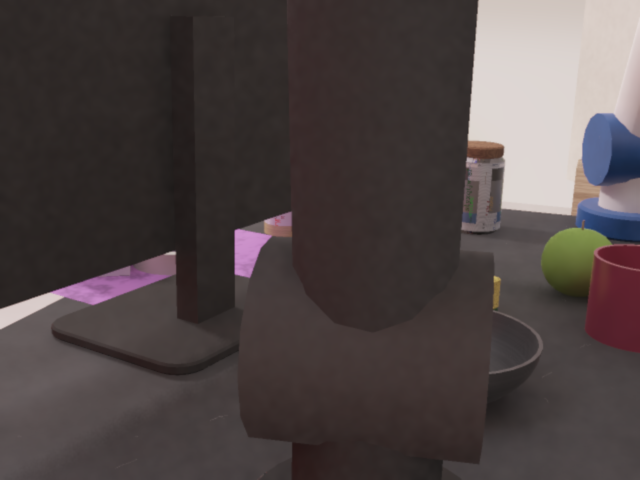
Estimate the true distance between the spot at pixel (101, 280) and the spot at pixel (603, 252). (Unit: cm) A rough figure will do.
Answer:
52 centimetres
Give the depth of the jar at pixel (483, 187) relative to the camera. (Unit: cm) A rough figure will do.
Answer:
108 centimetres
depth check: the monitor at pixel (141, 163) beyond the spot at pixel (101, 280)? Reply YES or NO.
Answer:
NO
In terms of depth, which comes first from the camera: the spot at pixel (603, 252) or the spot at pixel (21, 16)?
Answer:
The spot at pixel (21, 16)
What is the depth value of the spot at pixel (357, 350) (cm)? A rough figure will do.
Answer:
36 centimetres
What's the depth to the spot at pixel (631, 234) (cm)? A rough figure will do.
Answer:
108 centimetres
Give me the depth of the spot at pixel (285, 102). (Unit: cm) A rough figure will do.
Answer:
85 centimetres
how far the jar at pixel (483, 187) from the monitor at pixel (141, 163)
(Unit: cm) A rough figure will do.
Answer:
54 centimetres
